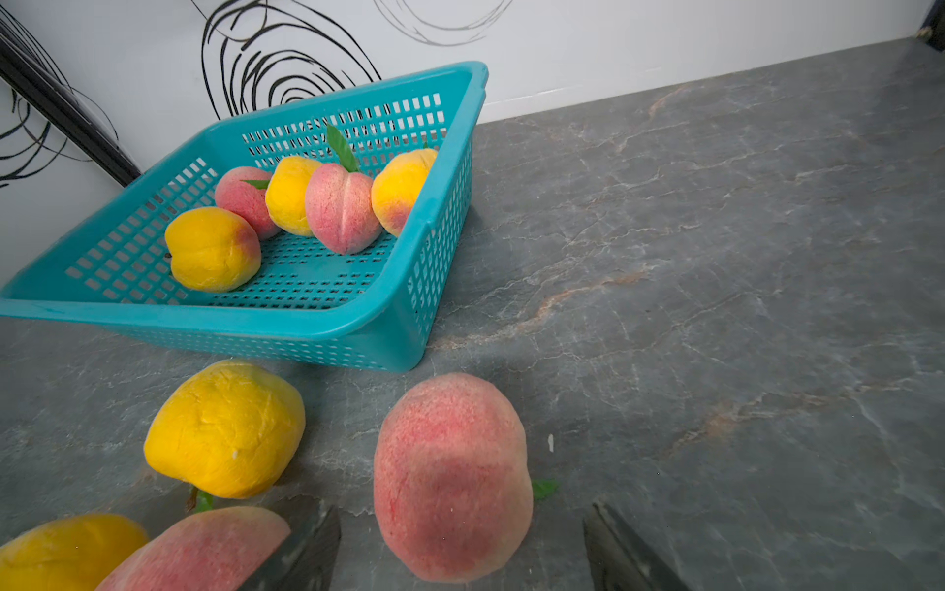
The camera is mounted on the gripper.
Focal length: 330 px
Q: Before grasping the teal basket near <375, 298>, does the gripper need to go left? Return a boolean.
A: true
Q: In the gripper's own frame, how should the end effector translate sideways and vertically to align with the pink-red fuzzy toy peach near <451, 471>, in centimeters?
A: Move 1.0 cm left and 2.5 cm down.
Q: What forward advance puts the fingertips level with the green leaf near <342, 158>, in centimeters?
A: About 25.7 cm, forward only.
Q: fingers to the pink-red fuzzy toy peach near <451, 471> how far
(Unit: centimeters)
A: Around 3.6 cm, I'd say.
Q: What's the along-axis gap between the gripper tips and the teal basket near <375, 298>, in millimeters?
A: Roughly 60 mm ahead of the tips.
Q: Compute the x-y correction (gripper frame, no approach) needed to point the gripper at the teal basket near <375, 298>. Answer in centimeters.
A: Move 4.2 cm left and 2.5 cm up.
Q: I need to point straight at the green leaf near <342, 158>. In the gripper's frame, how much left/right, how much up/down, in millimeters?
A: Move 116 mm left and 56 mm up.
